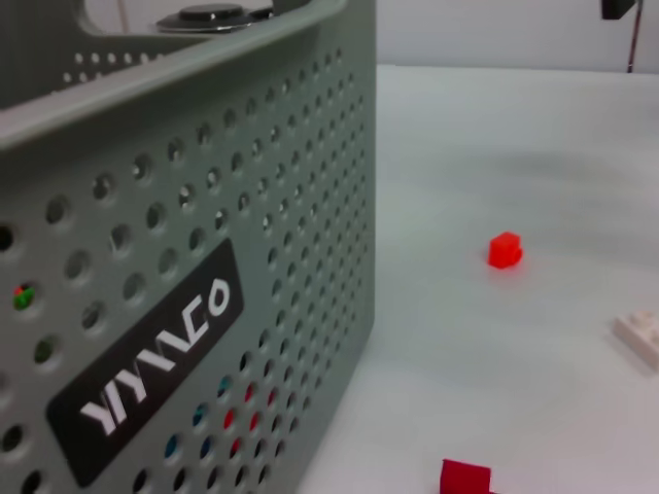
Width of the red block at pixel column 507, row 252 please. Use a full sentence. -> A gripper closing on the red block at pixel column 507, row 252 needs an opening of about 1.8 centimetres.
The white block at pixel column 636, row 329 and the red block at pixel column 507, row 252: which of them is farther from the lens? Use a full sentence. -> As for the white block at pixel column 636, row 329 and the red block at pixel column 507, row 252, the farther away is the red block.
